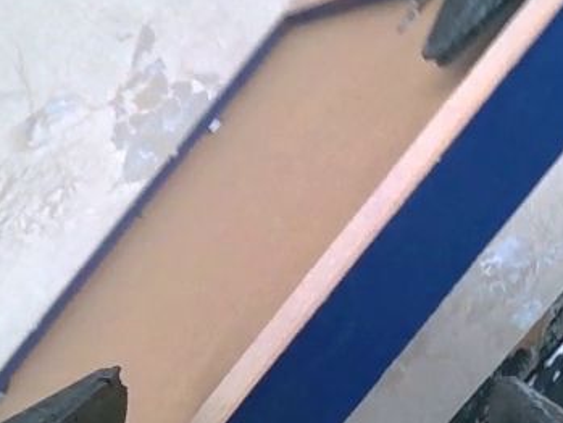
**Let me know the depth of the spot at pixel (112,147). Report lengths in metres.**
0.496m

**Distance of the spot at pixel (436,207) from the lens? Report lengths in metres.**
0.118m

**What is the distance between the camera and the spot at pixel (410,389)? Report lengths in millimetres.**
411mm

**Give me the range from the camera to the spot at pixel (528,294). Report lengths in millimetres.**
411mm

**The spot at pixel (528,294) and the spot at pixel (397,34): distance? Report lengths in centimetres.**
23.7cm

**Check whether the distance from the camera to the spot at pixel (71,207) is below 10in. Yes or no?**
no

